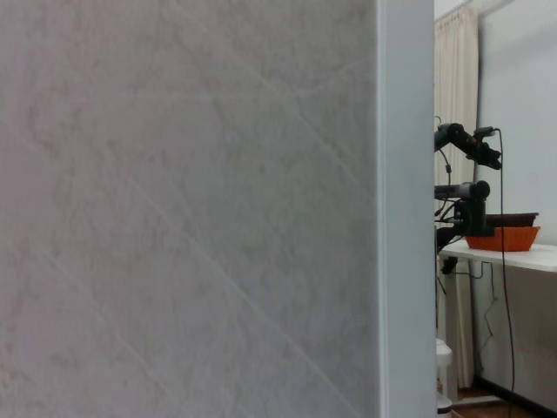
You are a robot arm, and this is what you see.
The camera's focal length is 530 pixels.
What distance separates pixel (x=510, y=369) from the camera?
2617 mm
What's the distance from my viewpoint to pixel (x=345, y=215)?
506 mm
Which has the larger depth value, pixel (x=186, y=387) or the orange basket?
The orange basket
